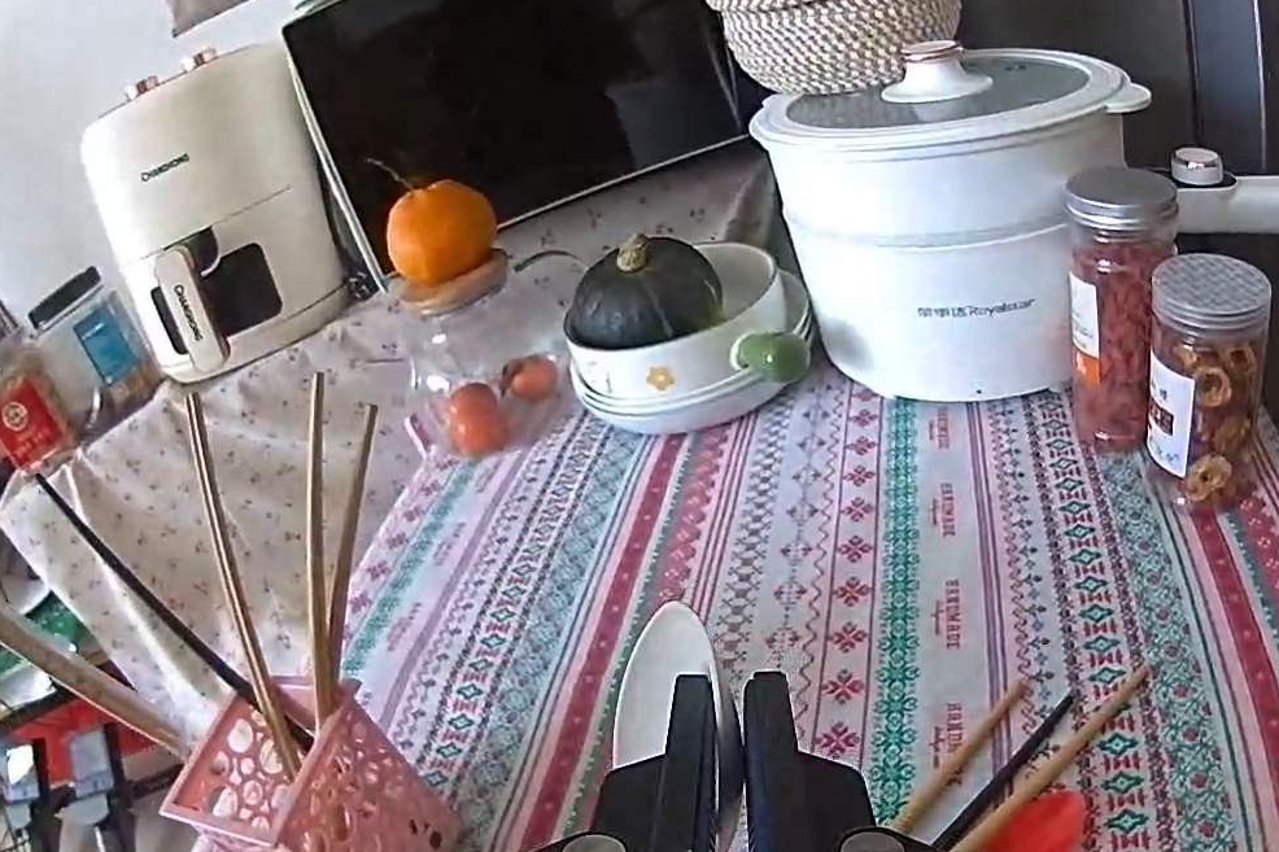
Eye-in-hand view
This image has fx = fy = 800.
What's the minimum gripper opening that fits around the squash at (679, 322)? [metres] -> 0.100 m
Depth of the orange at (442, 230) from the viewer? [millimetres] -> 498 mm
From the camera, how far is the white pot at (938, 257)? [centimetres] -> 39.7 cm
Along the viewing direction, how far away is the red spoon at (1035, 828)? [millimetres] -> 253 mm
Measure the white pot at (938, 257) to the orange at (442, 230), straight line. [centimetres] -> 32.6 cm
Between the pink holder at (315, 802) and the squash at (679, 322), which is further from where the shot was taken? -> the squash
